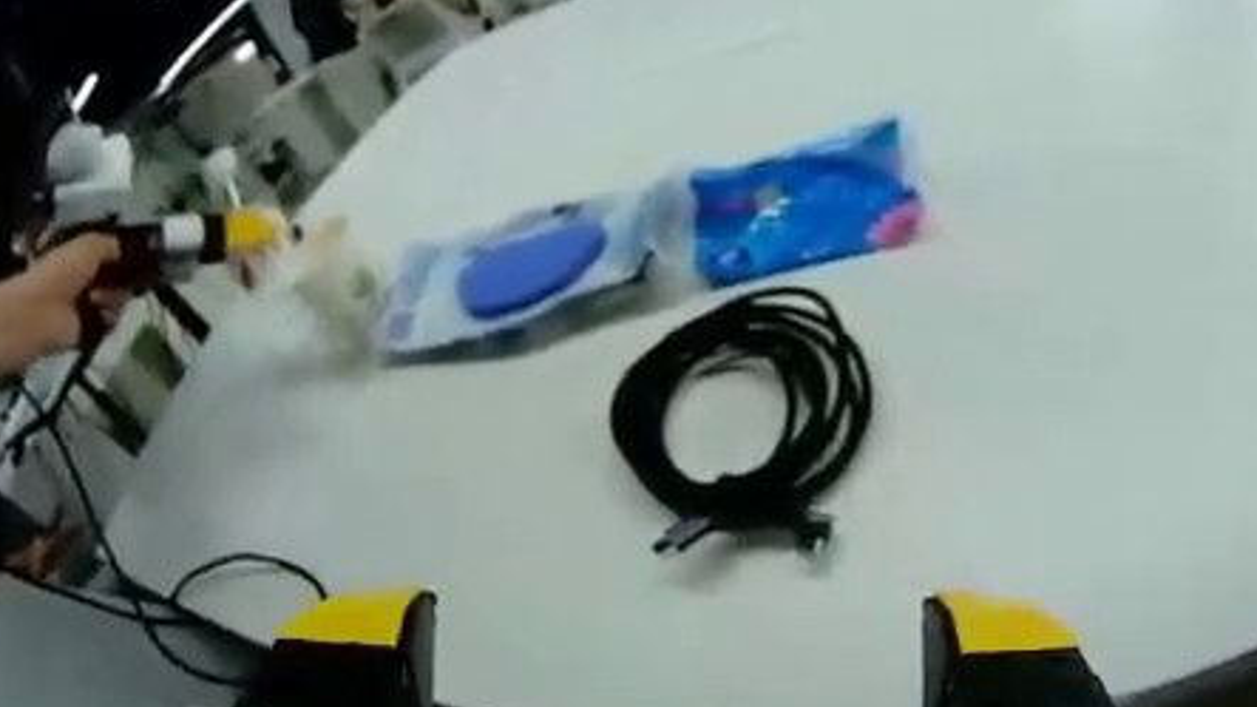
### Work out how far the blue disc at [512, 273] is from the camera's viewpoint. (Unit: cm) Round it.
The blue disc at [512, 273] sits about 38 cm away.

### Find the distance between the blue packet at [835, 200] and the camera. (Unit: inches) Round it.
Looks like 12 in.

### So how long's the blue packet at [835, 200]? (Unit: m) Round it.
About 0.12 m, I think.

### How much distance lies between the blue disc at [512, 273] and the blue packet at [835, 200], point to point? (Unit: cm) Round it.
I'd say 20 cm.

